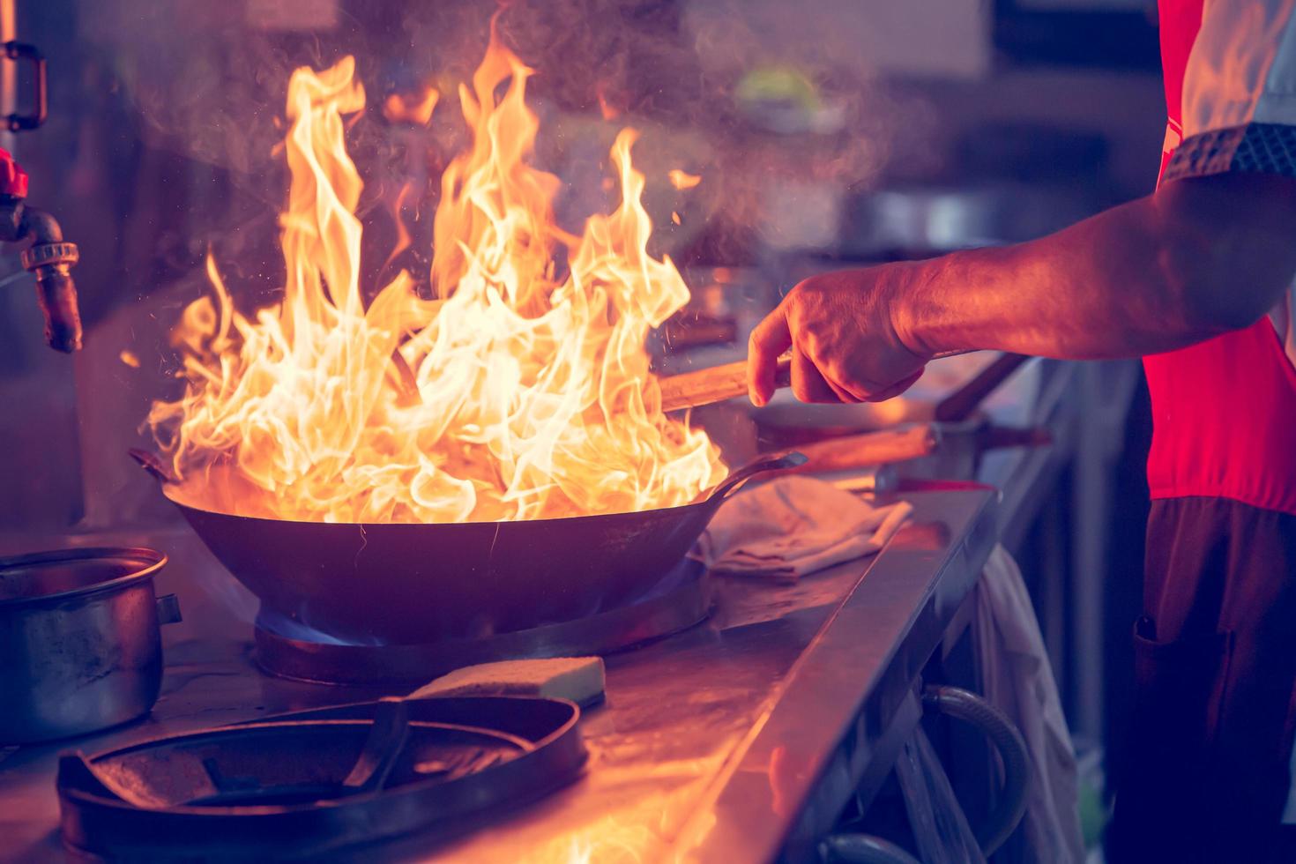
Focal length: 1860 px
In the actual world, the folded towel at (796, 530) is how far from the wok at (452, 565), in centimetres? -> A straight line from the folded towel at (796, 530) to the wok at (452, 565) would be 41.6 cm long.
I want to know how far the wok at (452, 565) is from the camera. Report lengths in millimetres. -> From the lens, the wok at (452, 565) is about 1191 mm away.
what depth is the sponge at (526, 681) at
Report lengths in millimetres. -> Looking through the camera, the sponge at (526, 681) is about 1113 mm away.
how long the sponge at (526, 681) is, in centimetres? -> In the real world, the longest dimension of the sponge at (526, 681) is about 11.8 cm.
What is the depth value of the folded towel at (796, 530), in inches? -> From the lens, the folded towel at (796, 530) is about 60.1 in away.
